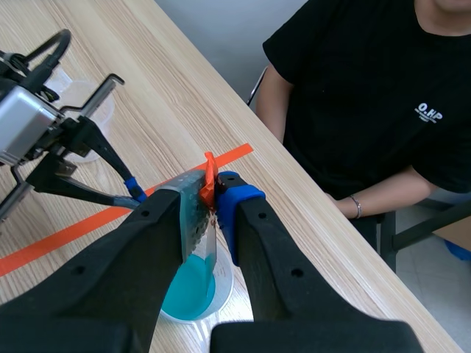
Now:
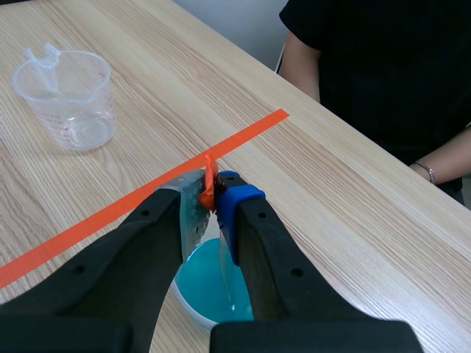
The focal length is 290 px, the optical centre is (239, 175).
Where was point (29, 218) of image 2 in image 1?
[32, 216]
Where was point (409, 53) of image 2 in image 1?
[359, 110]
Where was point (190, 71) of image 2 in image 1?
[177, 96]
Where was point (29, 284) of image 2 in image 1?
[32, 271]
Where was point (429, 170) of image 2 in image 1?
[358, 205]
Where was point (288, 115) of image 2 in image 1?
[252, 149]
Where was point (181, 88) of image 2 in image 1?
[167, 112]
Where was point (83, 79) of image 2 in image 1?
hidden
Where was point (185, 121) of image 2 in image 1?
[167, 145]
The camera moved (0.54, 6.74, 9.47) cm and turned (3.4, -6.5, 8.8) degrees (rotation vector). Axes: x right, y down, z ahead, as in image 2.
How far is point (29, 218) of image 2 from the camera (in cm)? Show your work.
Same point in image 1: (32, 216)
Lens distortion: too large to triangulate
Depth by eye ≈ 29.3 cm
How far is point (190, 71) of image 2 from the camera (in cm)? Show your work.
Same point in image 1: (177, 96)
Lens distortion: small
Corrected for the turn = (177, 96) rotated by (-3.4, 6.5, -8.8) degrees = (202, 123)
Parallax in y = 123 - 71 = 52 px
Pixels from centre = 123 - 175 = -52 px
Depth = (focal length * move down - pixels from centre * move ahead) / parallax = (290 * 6.74 - (-52) * 9.47) / 52 = (1954.6 - (-492.44)) / 52 = 2447.04 / 52 = 47.1 cm
